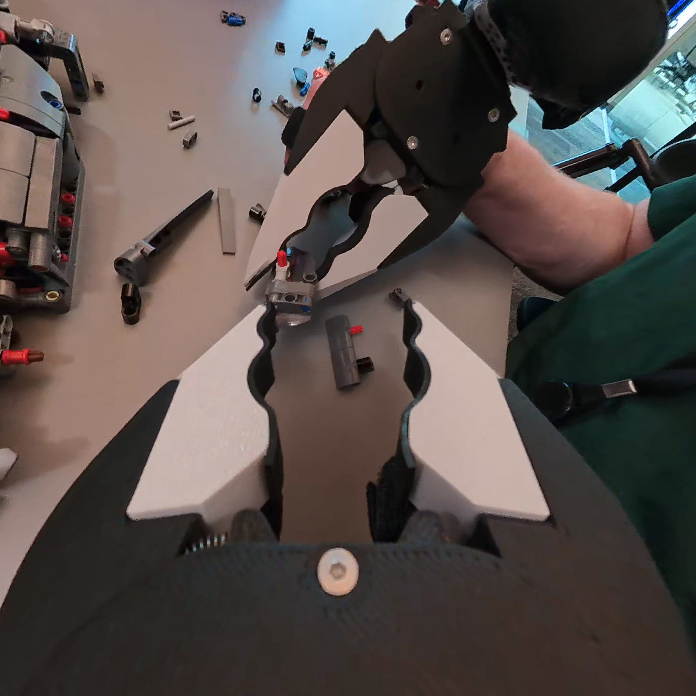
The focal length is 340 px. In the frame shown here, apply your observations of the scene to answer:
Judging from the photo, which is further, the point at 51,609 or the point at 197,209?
the point at 197,209

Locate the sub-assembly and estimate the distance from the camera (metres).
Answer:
(291,290), 0.169 metres

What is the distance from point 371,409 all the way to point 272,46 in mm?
370

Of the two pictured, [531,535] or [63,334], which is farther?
[63,334]

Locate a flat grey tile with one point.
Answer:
(226,220)

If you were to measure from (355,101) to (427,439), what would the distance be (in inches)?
6.18

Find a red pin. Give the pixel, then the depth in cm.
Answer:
(357, 329), 21.8 cm

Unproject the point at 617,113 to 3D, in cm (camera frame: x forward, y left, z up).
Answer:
(322.4, -259.1, 226.3)

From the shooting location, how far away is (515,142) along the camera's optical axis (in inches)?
10.13

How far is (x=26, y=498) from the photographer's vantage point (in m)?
0.136

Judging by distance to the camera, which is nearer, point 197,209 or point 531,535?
point 531,535

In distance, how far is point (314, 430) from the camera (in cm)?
19.5

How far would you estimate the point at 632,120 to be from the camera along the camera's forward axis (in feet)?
10.513

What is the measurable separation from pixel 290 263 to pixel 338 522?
14.3cm

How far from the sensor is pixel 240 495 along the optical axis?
6.7cm

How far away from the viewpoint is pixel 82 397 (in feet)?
0.513

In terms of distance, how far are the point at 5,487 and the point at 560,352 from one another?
0.342 m

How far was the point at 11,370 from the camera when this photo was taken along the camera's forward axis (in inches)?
5.74

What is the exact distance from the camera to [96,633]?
44 millimetres

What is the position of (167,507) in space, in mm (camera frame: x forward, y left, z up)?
(62, 33, -29)
